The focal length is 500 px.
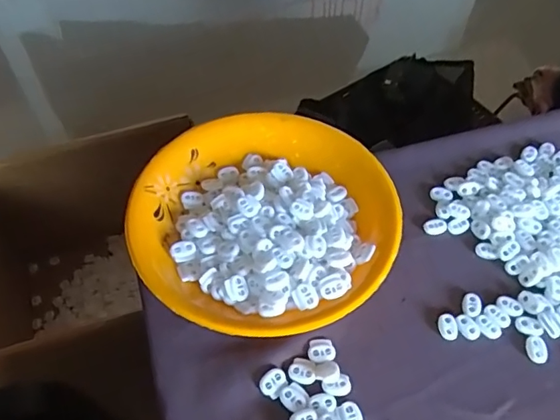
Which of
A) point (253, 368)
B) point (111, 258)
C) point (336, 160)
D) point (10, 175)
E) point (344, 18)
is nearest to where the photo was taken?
point (253, 368)

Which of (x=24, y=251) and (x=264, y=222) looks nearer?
(x=264, y=222)

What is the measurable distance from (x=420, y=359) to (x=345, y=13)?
2522 mm

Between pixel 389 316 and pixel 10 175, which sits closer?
pixel 389 316

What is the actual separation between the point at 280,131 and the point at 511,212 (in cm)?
24.7

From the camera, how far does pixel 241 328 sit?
38.7cm

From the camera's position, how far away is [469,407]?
1.280ft

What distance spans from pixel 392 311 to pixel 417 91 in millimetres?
507

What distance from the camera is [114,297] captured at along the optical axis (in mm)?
971

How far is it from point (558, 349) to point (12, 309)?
109.5 cm

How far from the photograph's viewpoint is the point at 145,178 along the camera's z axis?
1.561ft

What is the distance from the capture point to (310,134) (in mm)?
524

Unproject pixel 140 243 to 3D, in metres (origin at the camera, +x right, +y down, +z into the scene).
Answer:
(-0.121, 0.029, 0.429)

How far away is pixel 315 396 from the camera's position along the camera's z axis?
1.275 ft

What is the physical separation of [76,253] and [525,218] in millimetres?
927

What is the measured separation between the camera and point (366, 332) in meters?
0.42

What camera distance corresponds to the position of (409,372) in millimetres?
406

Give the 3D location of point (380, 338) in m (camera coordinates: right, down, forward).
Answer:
(0.086, 0.110, 0.423)

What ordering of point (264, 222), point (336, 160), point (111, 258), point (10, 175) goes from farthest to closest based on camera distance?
point (111, 258) → point (10, 175) → point (336, 160) → point (264, 222)

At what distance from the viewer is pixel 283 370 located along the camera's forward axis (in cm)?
39.9

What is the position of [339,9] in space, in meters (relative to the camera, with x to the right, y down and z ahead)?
(0.316, -1.067, 2.629)

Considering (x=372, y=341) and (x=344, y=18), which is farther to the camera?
(x=344, y=18)

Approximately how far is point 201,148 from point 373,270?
0.722ft
